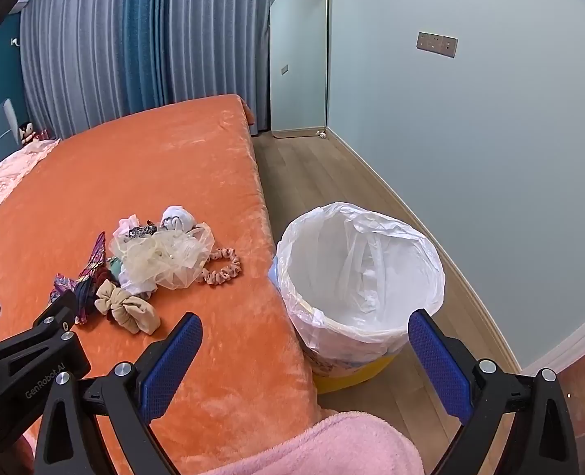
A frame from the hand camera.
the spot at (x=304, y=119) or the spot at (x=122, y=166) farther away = The spot at (x=304, y=119)
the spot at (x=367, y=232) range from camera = 439 mm
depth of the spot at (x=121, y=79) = 1350 mm
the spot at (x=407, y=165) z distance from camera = 1150 mm
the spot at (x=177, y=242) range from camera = 353 mm
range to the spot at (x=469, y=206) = 809 mm
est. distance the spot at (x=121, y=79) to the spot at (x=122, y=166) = 1444 mm
